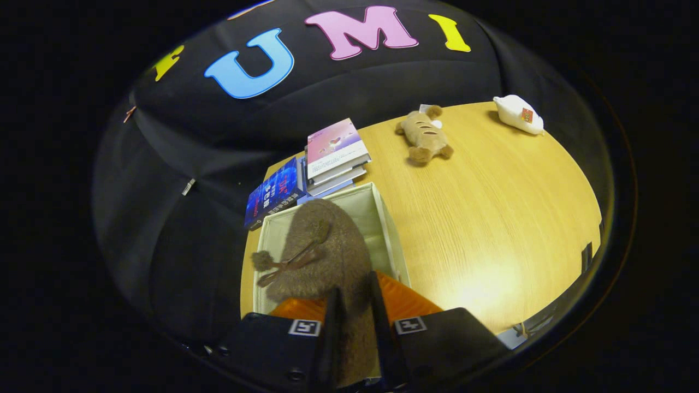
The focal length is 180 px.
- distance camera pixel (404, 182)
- 42.3 centimeters
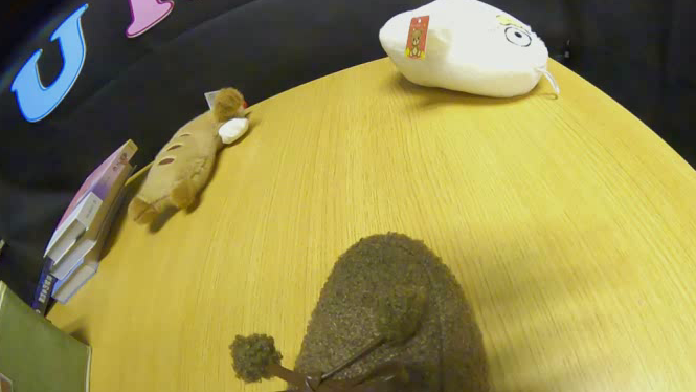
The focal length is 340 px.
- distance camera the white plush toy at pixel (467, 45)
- 27.4 centimeters
